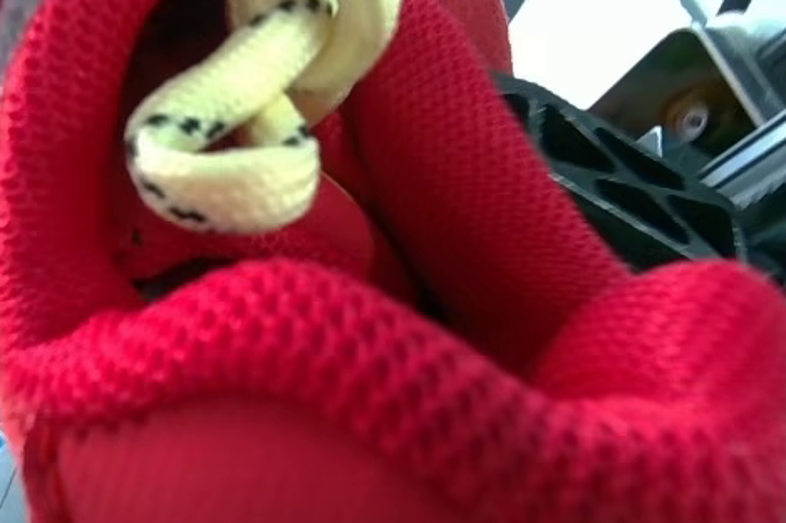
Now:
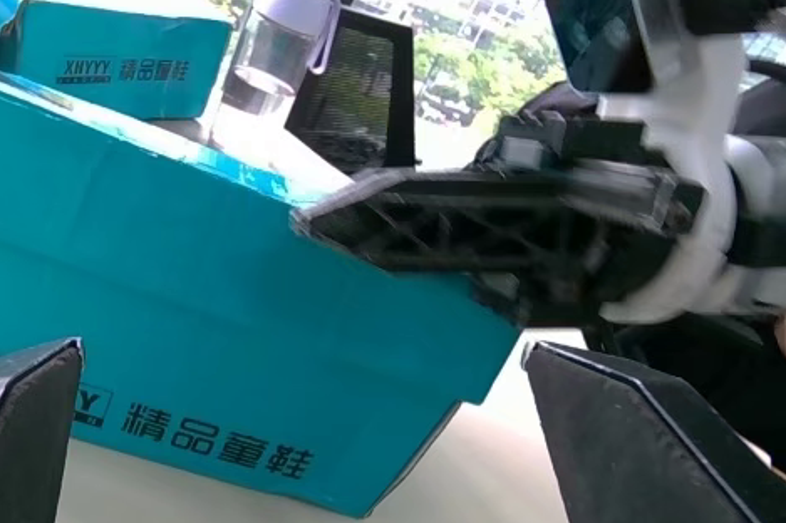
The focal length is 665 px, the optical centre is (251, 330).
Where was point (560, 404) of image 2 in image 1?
on the gripper
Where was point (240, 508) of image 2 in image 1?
out of view
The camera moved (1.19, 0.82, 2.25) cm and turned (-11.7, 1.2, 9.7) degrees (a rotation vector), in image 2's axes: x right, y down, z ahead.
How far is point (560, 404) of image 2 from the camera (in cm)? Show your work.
In image 1: it moves with the camera, so can't triangulate
Estimated depth: about 9.6 cm
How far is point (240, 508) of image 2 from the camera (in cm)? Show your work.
In image 1: out of view, so can't triangulate
Estimated depth: about 24.9 cm
